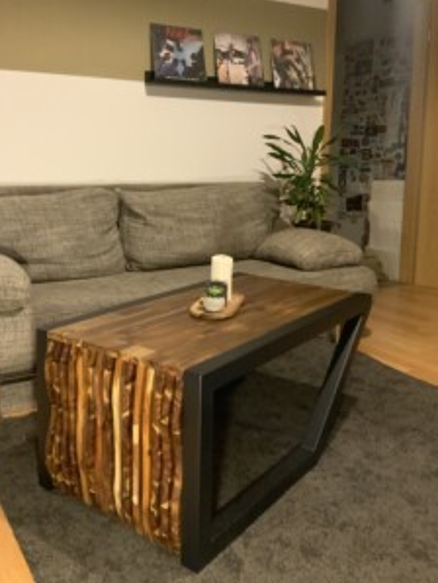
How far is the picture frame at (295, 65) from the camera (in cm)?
344.2
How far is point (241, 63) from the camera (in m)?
3.249
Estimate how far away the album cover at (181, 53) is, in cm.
306.8
